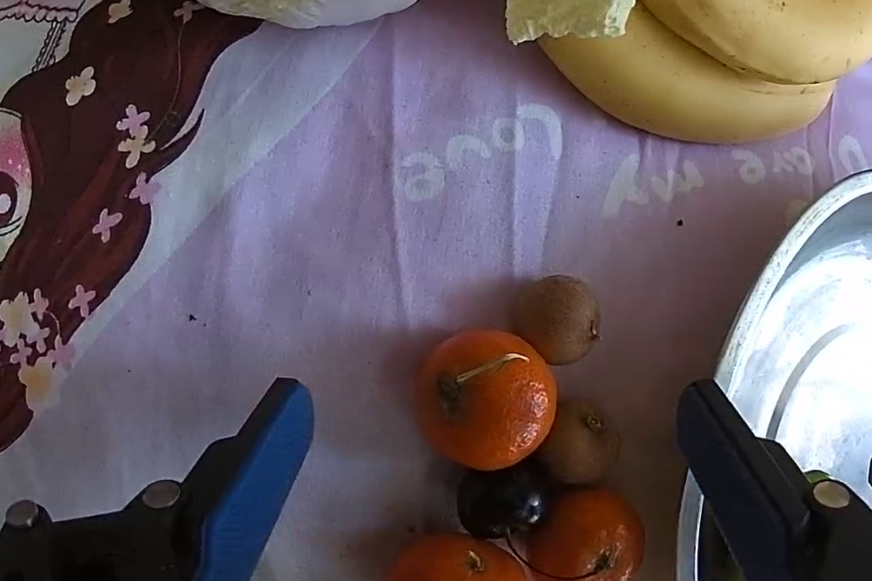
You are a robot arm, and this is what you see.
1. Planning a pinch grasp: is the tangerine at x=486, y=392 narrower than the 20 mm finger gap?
No.
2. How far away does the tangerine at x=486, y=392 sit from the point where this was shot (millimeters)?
126
